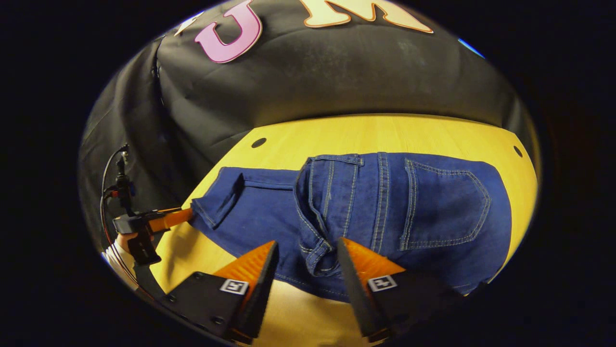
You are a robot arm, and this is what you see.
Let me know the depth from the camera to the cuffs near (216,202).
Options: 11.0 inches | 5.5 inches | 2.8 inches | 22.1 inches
11.0 inches
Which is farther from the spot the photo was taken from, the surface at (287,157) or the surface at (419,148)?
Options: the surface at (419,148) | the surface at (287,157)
the surface at (287,157)
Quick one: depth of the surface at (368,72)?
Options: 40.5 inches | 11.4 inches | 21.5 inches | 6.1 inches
11.4 inches
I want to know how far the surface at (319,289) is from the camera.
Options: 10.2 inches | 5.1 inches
5.1 inches
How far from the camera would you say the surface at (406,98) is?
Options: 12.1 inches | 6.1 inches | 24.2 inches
12.1 inches
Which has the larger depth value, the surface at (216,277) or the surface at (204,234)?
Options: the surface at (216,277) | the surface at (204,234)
the surface at (204,234)
